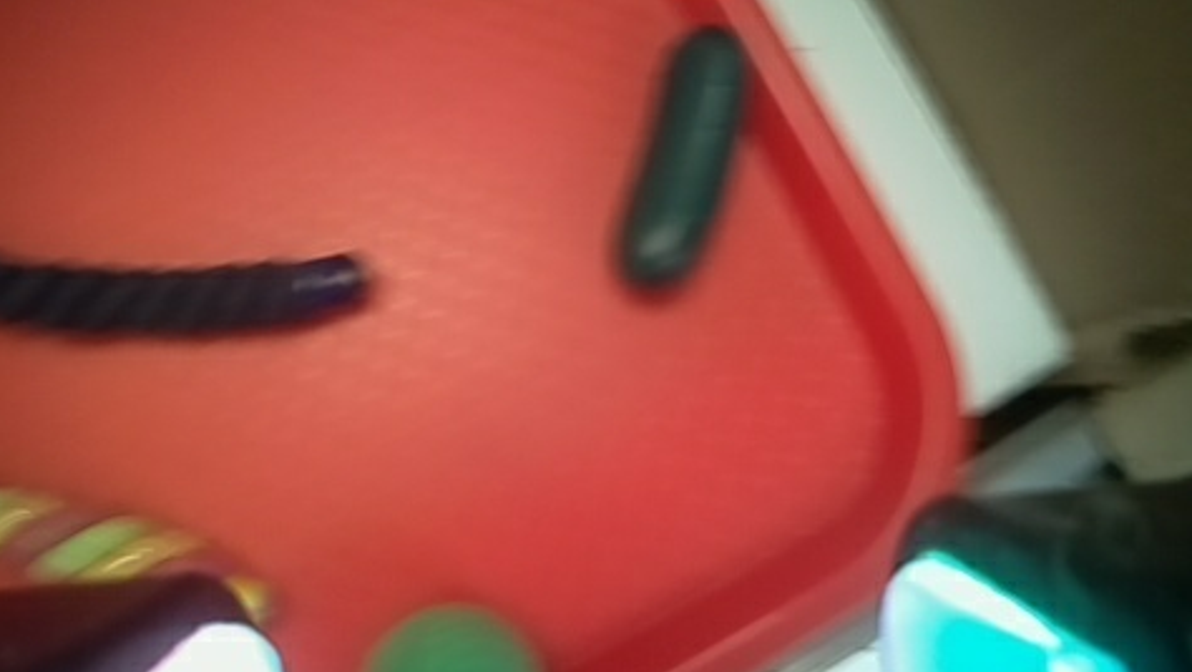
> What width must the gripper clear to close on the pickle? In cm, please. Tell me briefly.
The pickle is approximately 2.2 centimetres in width.
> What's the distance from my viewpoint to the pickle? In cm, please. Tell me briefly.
The pickle lies at roughly 20.7 centimetres from the camera.
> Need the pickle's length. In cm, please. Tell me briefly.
Based on the photo, the length of the pickle is estimated at 6.9 centimetres.
